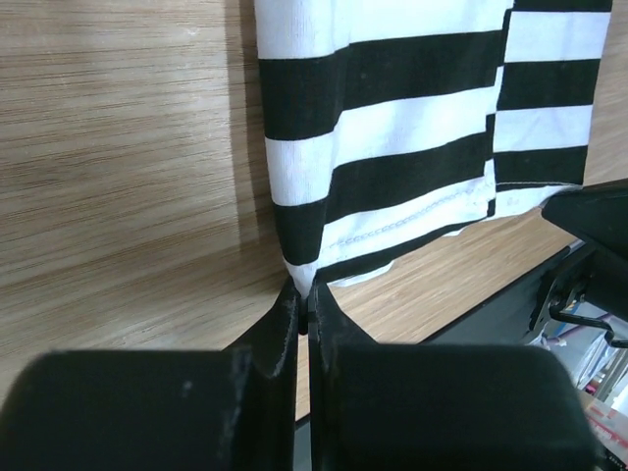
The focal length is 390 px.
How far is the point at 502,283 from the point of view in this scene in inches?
11.55

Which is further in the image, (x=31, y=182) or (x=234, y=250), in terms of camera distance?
(x=234, y=250)

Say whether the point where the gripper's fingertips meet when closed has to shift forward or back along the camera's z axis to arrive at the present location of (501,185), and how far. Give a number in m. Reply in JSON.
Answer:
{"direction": "forward", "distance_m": 0.033}

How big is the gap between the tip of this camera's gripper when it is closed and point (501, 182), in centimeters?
10.7

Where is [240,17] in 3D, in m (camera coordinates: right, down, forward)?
(-0.019, -0.056, 0.097)

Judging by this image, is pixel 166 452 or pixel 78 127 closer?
pixel 166 452

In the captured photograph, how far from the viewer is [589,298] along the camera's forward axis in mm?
384

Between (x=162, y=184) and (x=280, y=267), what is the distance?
55mm

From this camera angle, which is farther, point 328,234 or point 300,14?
point 328,234

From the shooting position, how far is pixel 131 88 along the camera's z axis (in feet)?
0.293

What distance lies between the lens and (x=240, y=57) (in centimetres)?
10.1

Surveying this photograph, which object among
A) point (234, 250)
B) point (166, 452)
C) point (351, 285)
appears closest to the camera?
point (166, 452)

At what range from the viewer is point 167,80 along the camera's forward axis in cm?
9.3

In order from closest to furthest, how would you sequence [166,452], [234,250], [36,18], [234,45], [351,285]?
[166,452]
[36,18]
[234,45]
[234,250]
[351,285]

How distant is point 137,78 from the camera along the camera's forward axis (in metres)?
0.089

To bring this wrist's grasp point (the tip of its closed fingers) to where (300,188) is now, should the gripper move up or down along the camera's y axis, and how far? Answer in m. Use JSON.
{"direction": "up", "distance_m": 0.032}

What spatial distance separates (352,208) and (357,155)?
20mm

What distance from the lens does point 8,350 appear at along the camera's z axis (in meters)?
0.098

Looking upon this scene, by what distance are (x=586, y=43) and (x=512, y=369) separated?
0.643ft

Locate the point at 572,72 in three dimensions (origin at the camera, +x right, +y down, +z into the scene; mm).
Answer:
(116, -74, 171)

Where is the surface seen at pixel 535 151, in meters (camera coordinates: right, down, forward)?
(0.104, -0.041, 0.180)

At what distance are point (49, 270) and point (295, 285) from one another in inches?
2.79

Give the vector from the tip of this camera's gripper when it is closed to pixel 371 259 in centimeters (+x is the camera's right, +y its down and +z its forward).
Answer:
(2.6, -0.9, 0.8)

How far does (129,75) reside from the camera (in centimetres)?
8.8

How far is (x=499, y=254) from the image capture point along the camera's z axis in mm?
264

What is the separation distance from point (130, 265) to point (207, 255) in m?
0.023

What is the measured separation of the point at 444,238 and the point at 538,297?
0.662 feet
